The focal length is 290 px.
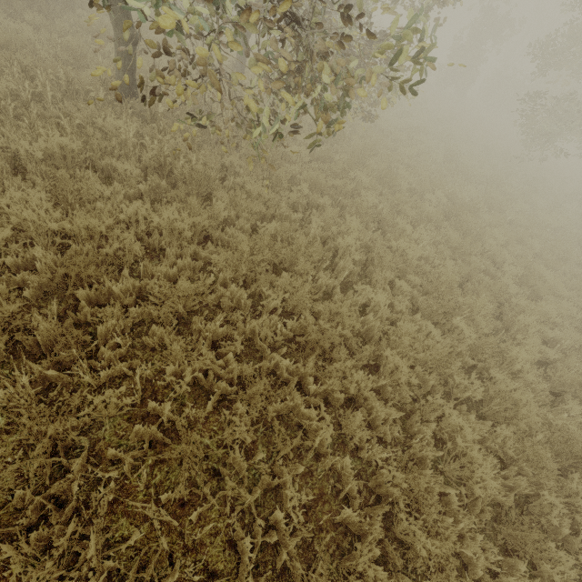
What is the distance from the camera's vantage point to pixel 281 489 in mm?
3121

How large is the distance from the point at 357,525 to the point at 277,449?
1069mm

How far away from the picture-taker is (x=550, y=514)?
3.63 metres

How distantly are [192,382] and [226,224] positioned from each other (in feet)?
10.6

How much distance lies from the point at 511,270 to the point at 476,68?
26.7m

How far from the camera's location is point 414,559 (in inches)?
119

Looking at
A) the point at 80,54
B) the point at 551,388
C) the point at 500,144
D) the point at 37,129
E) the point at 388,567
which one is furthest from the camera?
the point at 500,144

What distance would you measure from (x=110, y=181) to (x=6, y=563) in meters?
5.39

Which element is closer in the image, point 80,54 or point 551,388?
point 551,388

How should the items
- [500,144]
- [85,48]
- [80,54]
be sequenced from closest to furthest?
[85,48]
[80,54]
[500,144]

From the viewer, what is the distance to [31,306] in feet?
11.6

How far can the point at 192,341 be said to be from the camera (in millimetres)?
3555

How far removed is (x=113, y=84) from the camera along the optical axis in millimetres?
3408

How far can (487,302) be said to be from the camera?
6.19 m

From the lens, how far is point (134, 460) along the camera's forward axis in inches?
114

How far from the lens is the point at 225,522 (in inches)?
110

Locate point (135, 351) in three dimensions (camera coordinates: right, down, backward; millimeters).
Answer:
(-1886, 735, -3539)

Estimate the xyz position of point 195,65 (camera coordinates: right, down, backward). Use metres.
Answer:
(-1.23, -2.88, -3.73)

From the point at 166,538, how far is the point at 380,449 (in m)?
2.38

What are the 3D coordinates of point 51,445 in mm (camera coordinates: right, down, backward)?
(-2181, 1403, -2648)

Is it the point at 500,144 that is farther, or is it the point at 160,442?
the point at 500,144

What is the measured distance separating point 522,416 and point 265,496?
151 inches

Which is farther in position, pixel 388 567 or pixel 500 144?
pixel 500 144
